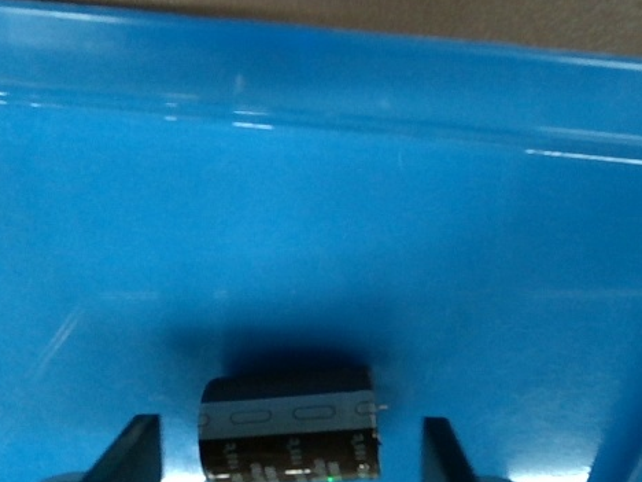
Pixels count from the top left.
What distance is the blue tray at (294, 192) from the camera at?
13.2 centimeters
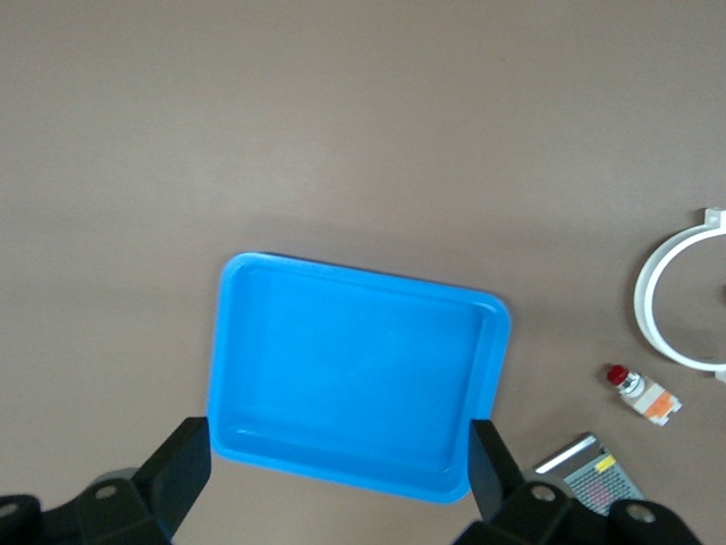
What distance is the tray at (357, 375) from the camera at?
54.2 centimeters
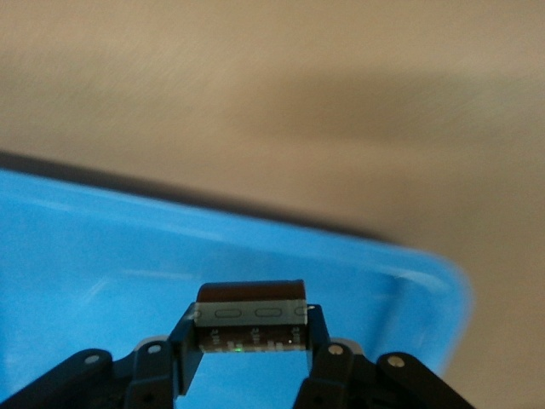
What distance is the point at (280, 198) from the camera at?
19.0 centimeters
